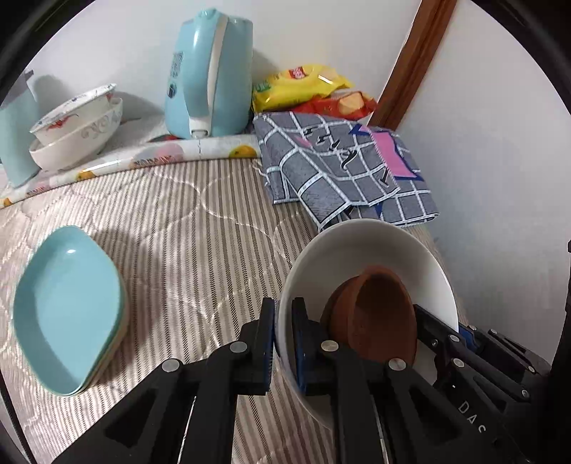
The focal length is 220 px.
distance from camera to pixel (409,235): 12.5 cm
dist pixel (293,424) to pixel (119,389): 15.5 cm
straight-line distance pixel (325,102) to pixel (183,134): 23.2 cm
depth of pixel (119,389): 12.1 cm
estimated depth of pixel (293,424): 14.3 cm
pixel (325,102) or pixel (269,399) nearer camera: pixel (269,399)
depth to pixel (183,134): 27.3 cm
